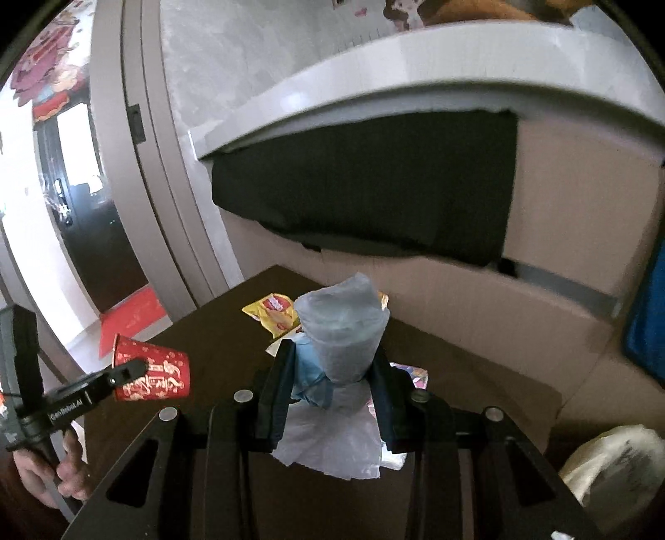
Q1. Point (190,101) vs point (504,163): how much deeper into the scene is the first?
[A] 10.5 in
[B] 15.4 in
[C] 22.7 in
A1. B

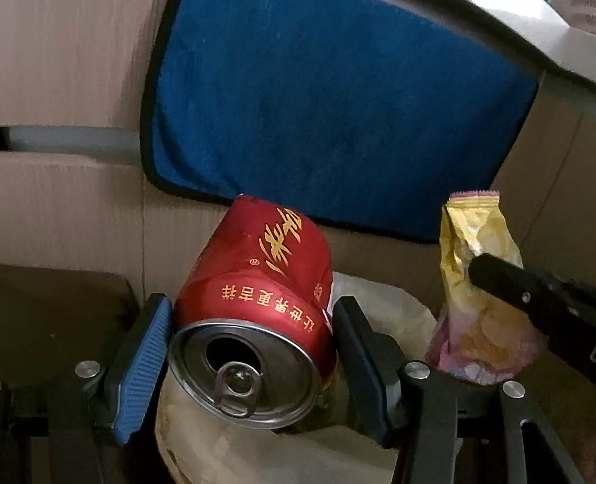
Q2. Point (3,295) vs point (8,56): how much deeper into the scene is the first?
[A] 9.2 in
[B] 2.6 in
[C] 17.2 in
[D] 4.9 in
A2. B

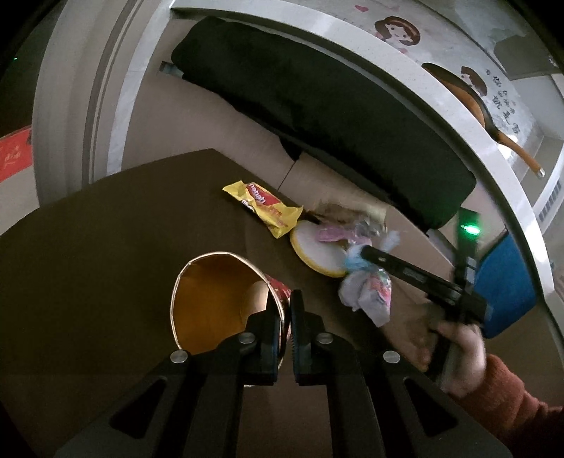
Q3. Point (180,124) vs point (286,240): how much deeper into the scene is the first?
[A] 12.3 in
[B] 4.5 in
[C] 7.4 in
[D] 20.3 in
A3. B

